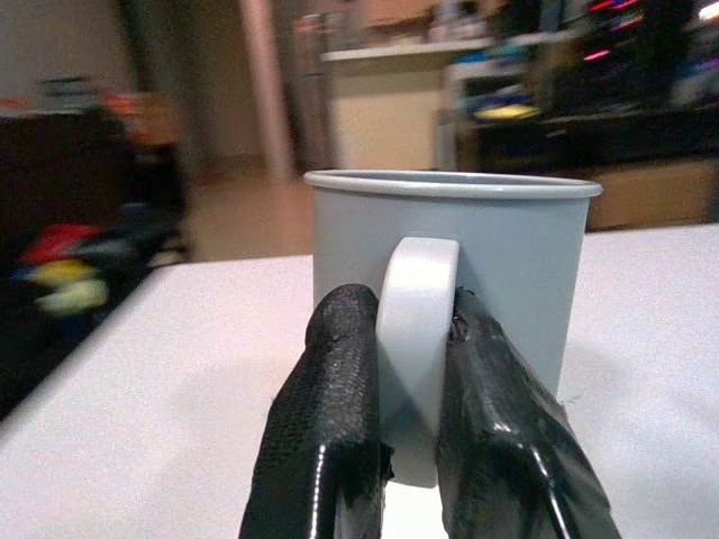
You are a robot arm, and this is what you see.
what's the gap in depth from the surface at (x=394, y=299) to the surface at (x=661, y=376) About 211 mm
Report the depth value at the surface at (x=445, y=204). About 99 mm
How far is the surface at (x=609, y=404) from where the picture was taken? About 269 mm
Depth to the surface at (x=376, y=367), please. About 69 mm
